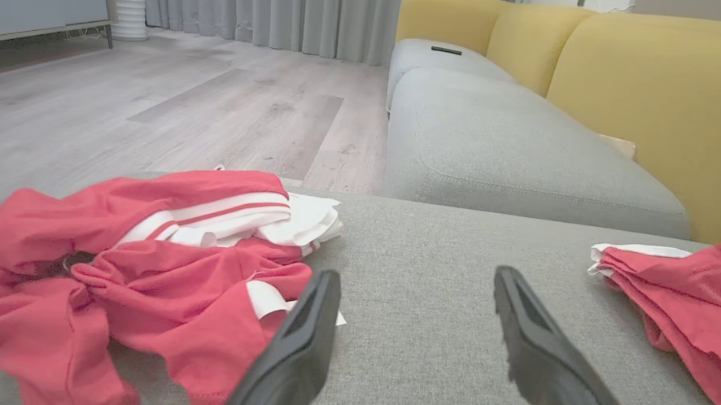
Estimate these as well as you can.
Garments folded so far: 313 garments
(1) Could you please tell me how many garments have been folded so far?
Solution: So far, 313 garments have been folded.
(2) distance from camera to the yellow backrest located at (x=707, y=98)? (Unit: centimeters) Use a full sentence.
Solution: The yellow backrest located at (x=707, y=98) sits 74.3 centimeters from the camera.
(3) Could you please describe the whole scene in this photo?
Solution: Red and white fabric items lie on a grey upholstered surface, with a crumpled pile on the left and another piece at the right edge. Behind them is a sofa with grey seats and yellow backrests, on a light wood-look floor. Grey curtains hang in the background, and two dark gripper fingers reach in from the bottom.
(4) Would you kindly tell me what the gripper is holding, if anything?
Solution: The gripper's fingers are open, with nothing held between them.
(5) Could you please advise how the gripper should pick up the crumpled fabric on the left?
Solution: Pinch a raised fold and lift gently.
